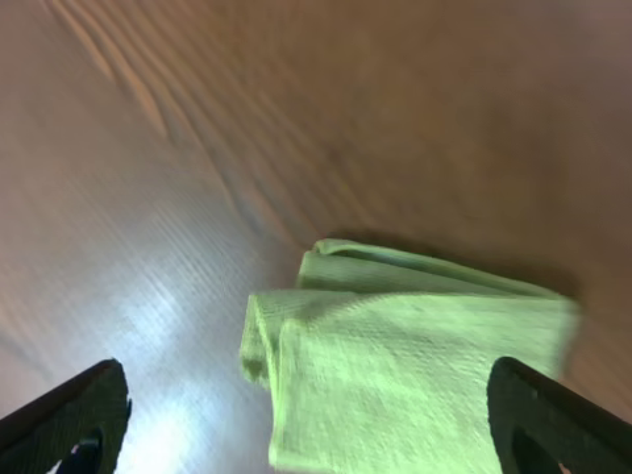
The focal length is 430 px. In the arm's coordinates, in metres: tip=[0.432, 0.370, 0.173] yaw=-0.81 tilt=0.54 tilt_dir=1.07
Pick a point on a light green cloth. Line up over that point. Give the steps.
Light green cloth: at (374, 346)
Going straight down, the gripper lands at: (346, 323)
Gap right in the picture ≈ 0.014 m
Gap up in the picture ≈ -0.012 m
Picture right, in the arm's axes = (cos(yaw), sin(yaw)) = (cos(-0.81), sin(-0.81)) = (0.689, -0.724)
Picture up, in the arm's axes = (-sin(yaw), cos(yaw)) = (0.724, 0.689)
Move = gap right × picture right + gap up × picture up = 0.014 × (0.689, -0.724) + (-0.012) × (0.724, 0.689) = (0.001, -0.018) m
Target = tip + move = (0.432, 0.370) + (0.001, -0.018) = (0.433, 0.352) m
Distance to move = √(0.001² + (-0.018)²) = 0.018 m
Lined up before moving (within 0.02 m)? 0.018 < 0.02, so yes
